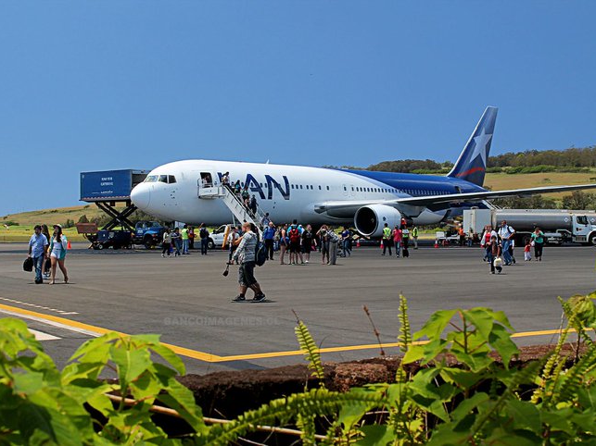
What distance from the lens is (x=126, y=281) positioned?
66.8ft

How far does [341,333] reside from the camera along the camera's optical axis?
35.7 feet

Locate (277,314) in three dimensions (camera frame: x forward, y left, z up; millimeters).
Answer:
(13461, 338, -1511)

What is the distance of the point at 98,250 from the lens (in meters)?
45.6

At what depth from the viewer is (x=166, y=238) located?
36.3 metres

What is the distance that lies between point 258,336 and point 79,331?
2.38 m

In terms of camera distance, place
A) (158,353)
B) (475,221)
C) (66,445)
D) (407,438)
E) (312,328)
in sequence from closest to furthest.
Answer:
(66,445) < (158,353) < (407,438) < (312,328) < (475,221)

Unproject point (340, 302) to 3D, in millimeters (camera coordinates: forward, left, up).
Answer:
(15297, -802, -1491)

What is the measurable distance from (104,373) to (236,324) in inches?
402

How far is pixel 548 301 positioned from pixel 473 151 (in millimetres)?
47673

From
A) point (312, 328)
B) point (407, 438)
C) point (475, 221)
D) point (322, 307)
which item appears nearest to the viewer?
point (407, 438)

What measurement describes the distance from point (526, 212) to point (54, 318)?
165ft

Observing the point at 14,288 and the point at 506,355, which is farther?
the point at 14,288

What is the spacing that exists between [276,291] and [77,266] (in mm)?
12250

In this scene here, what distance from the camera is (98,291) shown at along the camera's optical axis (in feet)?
57.9

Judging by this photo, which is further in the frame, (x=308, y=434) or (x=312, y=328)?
(x=312, y=328)

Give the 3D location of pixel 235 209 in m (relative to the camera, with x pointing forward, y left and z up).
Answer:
(39.94, 3.05, 0.66)

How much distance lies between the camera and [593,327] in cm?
309

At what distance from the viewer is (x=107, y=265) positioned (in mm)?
28606

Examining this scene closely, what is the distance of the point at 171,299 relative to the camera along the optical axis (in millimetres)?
15702

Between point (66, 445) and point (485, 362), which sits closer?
point (66, 445)

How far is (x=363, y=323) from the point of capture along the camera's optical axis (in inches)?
480

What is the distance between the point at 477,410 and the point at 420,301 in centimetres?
1380
